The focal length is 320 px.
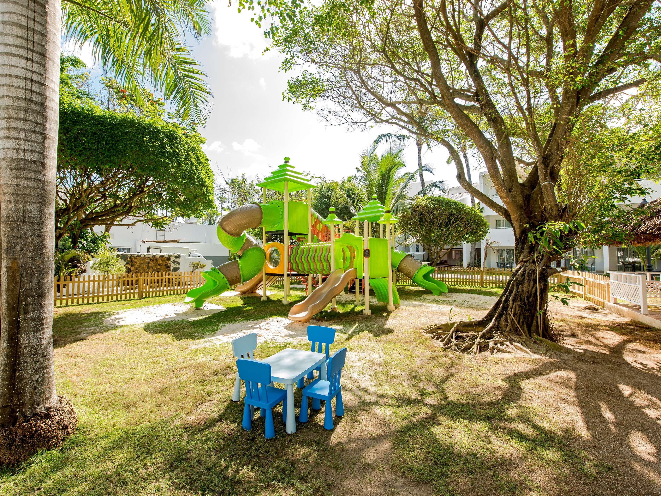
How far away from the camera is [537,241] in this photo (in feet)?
21.2

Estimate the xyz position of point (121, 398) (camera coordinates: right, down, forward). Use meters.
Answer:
(-2.59, 1.87, 3.87)

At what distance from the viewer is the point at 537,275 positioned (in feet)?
21.3

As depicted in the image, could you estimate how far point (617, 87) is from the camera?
632 centimetres

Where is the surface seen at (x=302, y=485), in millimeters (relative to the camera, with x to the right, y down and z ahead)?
(-223, 1869, 2527)

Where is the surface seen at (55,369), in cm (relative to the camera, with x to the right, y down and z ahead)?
(-426, 189, 481)

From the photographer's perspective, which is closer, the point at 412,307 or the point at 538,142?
the point at 538,142

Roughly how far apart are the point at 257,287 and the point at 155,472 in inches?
444

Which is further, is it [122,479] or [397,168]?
[397,168]

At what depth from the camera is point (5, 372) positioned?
8.49ft

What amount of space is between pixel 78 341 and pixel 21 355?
471cm

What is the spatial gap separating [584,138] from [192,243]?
29.8 metres

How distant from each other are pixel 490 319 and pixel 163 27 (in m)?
8.49

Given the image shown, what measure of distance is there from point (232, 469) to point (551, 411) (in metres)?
3.48

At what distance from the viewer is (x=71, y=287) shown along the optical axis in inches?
427

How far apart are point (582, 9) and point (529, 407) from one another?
7112 mm

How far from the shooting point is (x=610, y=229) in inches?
229

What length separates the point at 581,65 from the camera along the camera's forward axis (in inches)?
202

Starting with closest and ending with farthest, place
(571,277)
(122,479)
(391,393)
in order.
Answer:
(122,479) < (391,393) < (571,277)

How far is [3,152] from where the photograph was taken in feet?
8.12

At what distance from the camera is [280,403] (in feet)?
12.5

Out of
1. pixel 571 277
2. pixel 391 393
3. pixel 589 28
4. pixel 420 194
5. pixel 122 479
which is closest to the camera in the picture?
pixel 122 479

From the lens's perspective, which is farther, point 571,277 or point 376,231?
point 376,231
